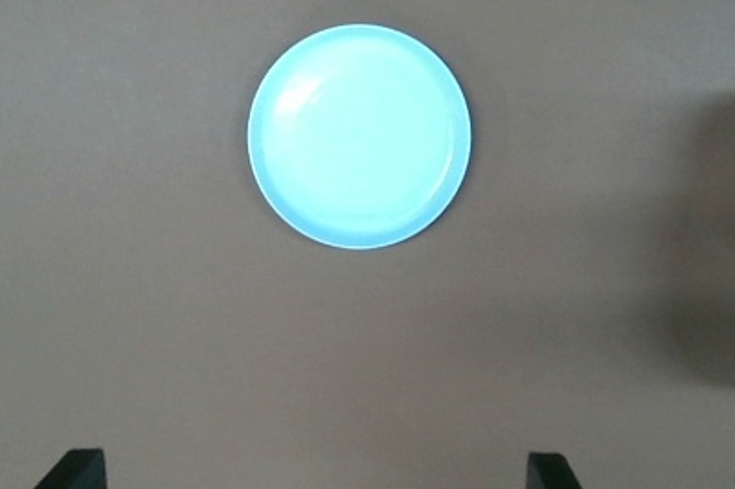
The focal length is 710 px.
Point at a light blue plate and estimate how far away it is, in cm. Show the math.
Position in the image: (361, 136)
Edge pixels: (359, 26), (359, 249)
Size in the image = 249 - 26 = 223 px
Actual size ≈ 18.5 cm
Distance from the camera = focal length * actual size / size in the image = 710 * 18.5 / 223 = 58.9 cm
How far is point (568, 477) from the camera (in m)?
0.14
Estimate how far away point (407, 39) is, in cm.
58.3
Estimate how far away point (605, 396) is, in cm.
63.2
